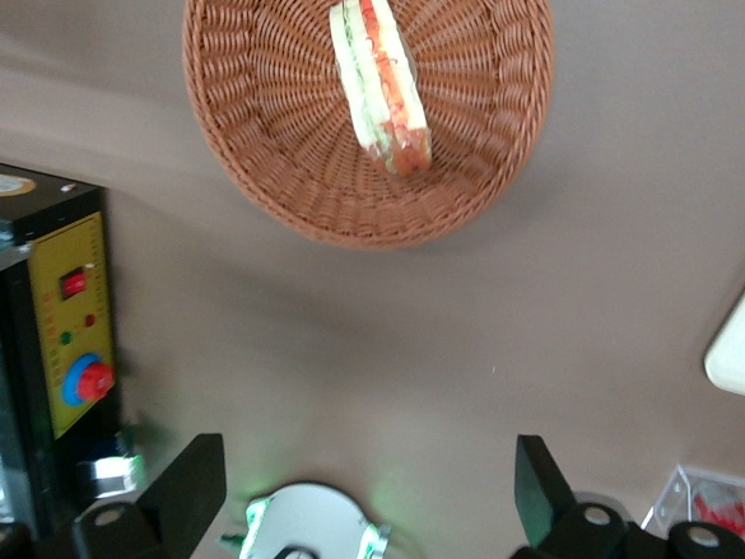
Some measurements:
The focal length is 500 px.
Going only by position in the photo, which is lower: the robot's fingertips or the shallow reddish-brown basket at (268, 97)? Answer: The robot's fingertips.
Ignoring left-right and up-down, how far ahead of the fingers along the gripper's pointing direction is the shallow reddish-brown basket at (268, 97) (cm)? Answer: 31.5 cm.
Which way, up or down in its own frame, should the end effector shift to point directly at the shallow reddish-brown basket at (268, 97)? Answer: Up.
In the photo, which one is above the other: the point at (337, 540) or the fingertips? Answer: The fingertips.
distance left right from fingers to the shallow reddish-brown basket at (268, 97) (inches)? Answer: Left by 4.5 in.
